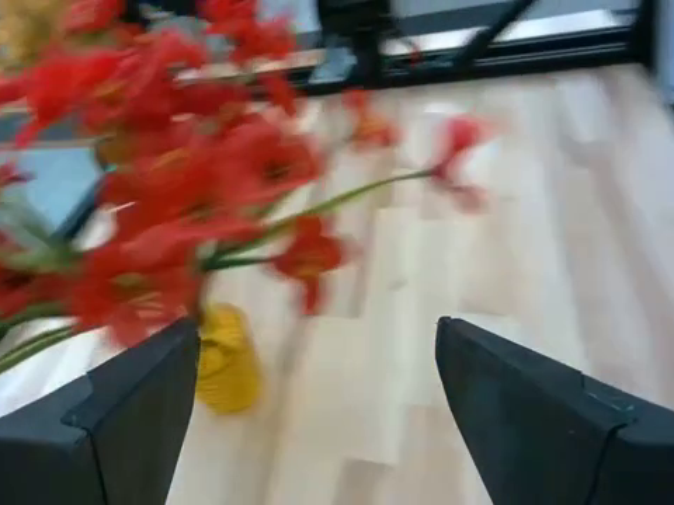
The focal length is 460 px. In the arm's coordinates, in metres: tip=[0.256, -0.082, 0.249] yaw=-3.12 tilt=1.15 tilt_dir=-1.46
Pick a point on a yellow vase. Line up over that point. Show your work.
Yellow vase: pixel (228, 385)
Going straight down, the gripper lands: below the image
Error right in the image ≈ -0.091 m
Error up in the image ≈ 0.118 m
Image right, in the arm's axes = (cos(yaw), sin(yaw)) = (cos(-3.12), sin(-3.12)) = (-1.000, -0.022)
Image up, in the arm's axes = (-sin(yaw), cos(yaw)) = (0.022, -1.000)
Move = error right · image right + error up · image up = -0.091 · (-1.000, -0.022) + 0.118 · (0.022, -1.000) = (0.094, -0.116) m
Target = tip + move = (0.256, -0.082) + (0.094, -0.116) = (0.350, -0.198) m
Length of the move = √(0.094² + (-0.116)²) = 0.149 m
Lined up before the move (within 0.02 m)? 0.149 ≥ 0.02, so no
